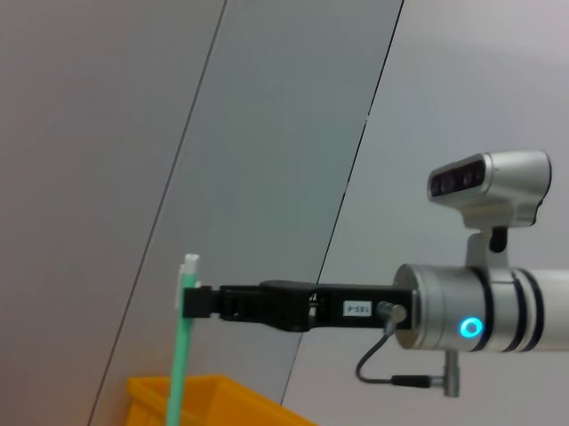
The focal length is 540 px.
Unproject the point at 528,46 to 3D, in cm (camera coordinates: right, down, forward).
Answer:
(35.2, -23.9, 77.1)

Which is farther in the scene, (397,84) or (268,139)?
(397,84)

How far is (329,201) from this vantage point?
80.5 cm

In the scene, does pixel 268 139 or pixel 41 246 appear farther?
pixel 268 139

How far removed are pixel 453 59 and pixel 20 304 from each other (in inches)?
26.84

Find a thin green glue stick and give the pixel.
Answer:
[180,364]

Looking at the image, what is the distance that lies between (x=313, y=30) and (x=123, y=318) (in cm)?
40.3

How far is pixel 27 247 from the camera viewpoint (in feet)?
1.281

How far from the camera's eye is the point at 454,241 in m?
0.761

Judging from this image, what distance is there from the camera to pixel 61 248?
0.415m

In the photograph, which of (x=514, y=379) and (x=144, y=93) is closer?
(x=144, y=93)

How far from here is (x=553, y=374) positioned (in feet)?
2.221

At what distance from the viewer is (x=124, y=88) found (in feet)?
1.424

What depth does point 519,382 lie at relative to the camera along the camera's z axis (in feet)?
2.270

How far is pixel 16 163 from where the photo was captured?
1.211ft

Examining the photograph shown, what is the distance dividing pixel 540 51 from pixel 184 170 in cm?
55.0

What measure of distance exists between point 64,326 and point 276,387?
1.414 feet

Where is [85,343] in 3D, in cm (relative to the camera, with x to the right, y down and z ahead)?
(-16.1, 10.8, 45.7)
